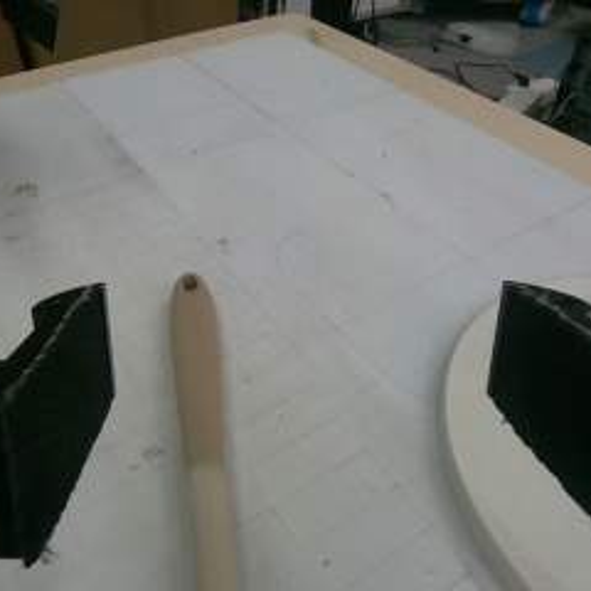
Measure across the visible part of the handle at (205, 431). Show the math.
True size ≈ 1.9 cm
Edges: (180, 434), (224, 430)
Apparent size = √((224 - 180)² + (434 - 430)²) = 44 px
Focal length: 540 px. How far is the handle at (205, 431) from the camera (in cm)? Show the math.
Depth = focal length · true size / apparent size = 540 · 1.9 / 44 = 23.3 cm
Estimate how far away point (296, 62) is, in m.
0.541
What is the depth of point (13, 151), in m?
0.425
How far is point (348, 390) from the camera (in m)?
0.253
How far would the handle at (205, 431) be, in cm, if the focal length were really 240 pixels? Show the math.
Depth = focal length · true size / apparent size = 240 · 1.9 / 44 = 10.4 cm
